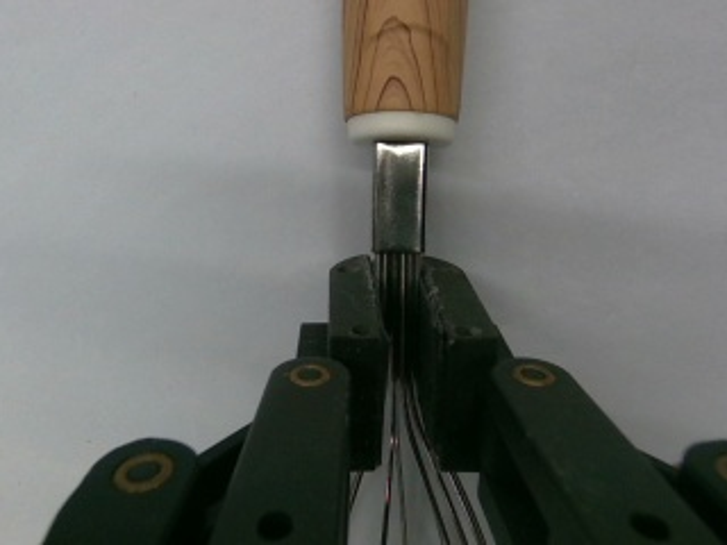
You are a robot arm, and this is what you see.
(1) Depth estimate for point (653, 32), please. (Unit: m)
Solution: about 0.097 m
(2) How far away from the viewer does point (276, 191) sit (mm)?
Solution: about 111 mm
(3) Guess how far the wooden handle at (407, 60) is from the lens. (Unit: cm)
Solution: about 7.8 cm
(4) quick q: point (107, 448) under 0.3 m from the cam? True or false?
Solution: true
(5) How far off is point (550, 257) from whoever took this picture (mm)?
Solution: about 105 mm
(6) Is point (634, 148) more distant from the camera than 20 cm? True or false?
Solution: false
